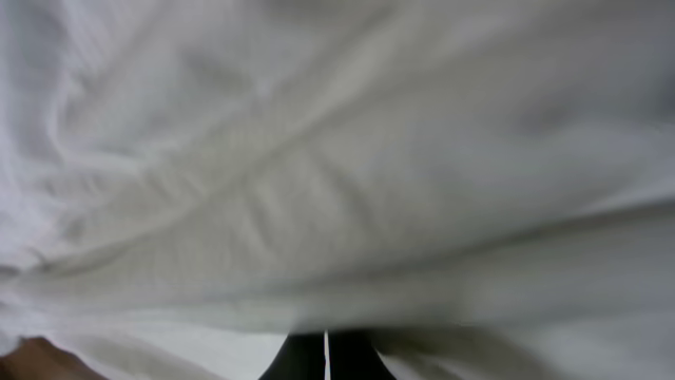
Relative to the camera, is the point at (346, 307) nearer than the point at (336, 337)? Format: JSON
Answer:
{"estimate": false}
please estimate depth for the point at (346, 316)
Answer in m. Format: JSON
Answer:
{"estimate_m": 0.091}
What's the distance to the point at (388, 356) from the camera position, in m? Format: JSON
Answer:
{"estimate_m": 0.092}
How far off is the point at (371, 145) from whoever took this picture, in m? Format: JSON
Answer:
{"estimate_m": 0.073}
How far is the point at (310, 325) from where the picture was taken, in m? Format: JSON
Answer:
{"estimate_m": 0.076}
Is the camera more than 0.038 m away from the point at (377, 42)? Format: JSON
Answer:
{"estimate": true}
